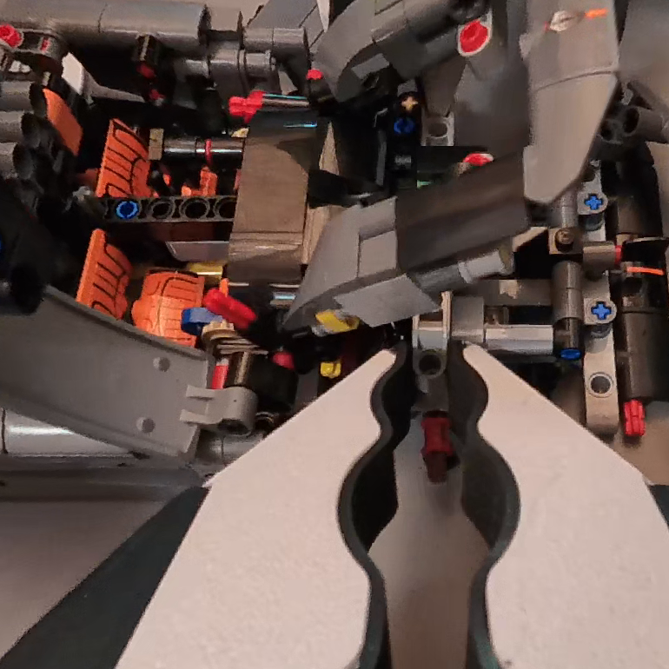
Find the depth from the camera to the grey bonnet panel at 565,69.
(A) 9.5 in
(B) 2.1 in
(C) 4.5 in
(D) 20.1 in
C
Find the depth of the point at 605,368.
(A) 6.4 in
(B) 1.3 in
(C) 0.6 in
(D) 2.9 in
A
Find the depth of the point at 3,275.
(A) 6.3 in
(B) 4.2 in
B
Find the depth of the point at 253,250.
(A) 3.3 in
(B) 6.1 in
B
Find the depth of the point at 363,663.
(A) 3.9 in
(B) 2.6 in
B
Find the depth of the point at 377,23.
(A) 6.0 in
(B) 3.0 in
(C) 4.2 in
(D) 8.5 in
A
